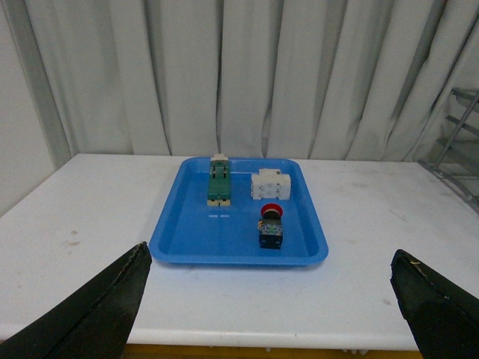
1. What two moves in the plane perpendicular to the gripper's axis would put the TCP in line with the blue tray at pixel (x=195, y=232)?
3.3 inches left, then 10.1 inches down
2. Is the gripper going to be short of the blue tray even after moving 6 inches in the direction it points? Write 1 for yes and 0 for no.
1
